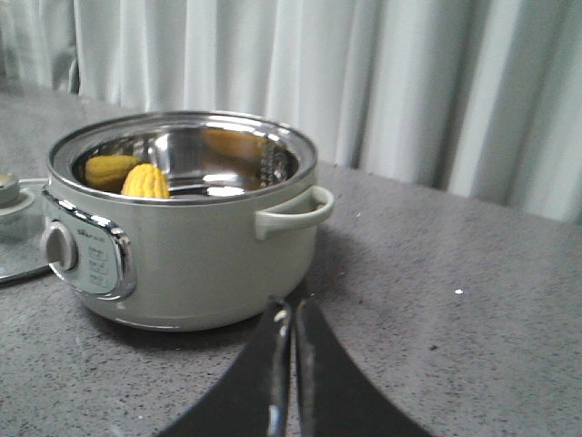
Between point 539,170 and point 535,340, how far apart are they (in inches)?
12.65

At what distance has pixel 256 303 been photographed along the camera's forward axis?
37.7 centimetres

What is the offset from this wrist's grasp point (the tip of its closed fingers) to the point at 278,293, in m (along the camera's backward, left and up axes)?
(-0.275, 0.015, -0.043)

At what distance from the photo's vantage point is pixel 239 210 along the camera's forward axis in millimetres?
330

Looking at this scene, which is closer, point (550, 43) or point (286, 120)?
point (550, 43)

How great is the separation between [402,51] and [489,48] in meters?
0.115

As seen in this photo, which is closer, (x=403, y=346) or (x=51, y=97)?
(x=403, y=346)

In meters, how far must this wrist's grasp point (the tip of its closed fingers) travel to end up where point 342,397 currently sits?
0.047

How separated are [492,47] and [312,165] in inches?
14.32

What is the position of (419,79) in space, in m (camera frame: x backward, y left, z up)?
(-0.651, -0.182, 0.188)

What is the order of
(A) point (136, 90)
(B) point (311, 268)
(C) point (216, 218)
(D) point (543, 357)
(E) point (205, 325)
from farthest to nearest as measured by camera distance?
1. (A) point (136, 90)
2. (B) point (311, 268)
3. (D) point (543, 357)
4. (E) point (205, 325)
5. (C) point (216, 218)

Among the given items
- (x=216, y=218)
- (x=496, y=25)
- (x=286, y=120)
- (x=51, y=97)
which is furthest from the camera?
(x=51, y=97)

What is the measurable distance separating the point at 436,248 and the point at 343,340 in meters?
0.211

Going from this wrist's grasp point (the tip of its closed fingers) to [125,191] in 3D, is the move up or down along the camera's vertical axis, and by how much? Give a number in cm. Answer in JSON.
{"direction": "up", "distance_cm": 4.8}

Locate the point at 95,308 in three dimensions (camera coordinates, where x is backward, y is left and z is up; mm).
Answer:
(-369, 163, -82)

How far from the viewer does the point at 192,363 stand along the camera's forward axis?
1.174ft

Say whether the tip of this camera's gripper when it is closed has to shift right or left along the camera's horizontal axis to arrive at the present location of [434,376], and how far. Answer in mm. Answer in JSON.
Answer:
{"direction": "right", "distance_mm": 112}

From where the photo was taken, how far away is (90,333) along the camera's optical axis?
38.2 centimetres

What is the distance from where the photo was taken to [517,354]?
0.390m

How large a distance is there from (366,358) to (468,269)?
197 millimetres

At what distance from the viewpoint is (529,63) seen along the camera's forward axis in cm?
59.6

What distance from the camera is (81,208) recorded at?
0.334m

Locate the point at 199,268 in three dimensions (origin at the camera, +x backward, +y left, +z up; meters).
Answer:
(-0.338, 0.072, -0.045)

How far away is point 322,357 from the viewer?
8.3 centimetres

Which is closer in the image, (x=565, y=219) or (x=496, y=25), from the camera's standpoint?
(x=496, y=25)

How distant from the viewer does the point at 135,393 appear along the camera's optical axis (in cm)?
33.0

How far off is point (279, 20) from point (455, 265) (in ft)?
1.525
